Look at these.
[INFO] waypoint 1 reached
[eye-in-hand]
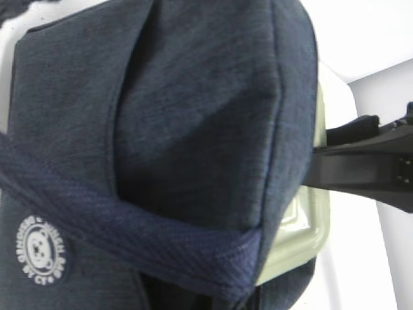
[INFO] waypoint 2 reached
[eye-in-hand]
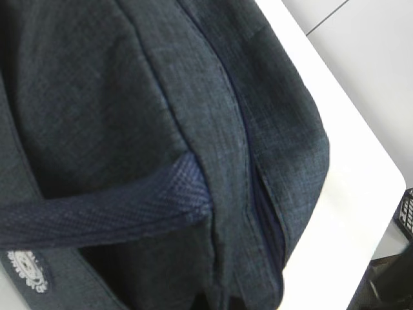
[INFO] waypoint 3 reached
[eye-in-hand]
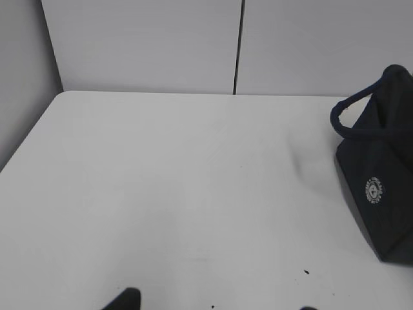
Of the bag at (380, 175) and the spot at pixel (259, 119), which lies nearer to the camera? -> bag at (380, 175)
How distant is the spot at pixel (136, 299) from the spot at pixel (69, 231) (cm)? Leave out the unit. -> 34.2
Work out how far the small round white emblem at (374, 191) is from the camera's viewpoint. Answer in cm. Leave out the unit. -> 39.7
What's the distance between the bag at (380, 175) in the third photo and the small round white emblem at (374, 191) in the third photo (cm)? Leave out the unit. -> 2.5
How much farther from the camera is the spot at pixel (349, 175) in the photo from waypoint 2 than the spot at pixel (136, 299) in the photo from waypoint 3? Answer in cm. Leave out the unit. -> 32.0
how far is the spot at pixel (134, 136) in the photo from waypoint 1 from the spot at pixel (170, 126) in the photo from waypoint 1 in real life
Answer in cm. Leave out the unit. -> 2.0
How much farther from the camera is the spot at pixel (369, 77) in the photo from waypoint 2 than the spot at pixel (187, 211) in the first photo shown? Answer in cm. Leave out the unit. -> 36.9
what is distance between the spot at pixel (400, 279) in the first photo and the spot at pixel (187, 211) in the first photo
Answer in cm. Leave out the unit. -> 59.2
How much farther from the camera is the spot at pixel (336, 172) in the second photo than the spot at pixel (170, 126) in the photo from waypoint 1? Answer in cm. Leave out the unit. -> 30.2
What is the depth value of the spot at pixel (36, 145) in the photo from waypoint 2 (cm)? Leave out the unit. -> 13.5
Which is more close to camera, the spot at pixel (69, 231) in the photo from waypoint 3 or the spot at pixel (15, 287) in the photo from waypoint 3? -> spot at pixel (15, 287) in the photo from waypoint 3
